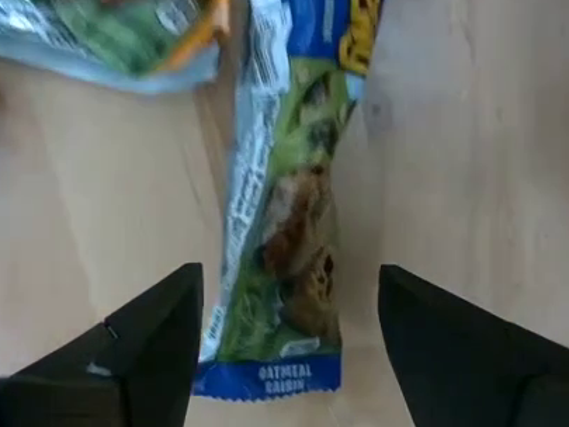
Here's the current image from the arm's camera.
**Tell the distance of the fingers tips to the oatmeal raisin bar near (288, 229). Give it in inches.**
0.5 in

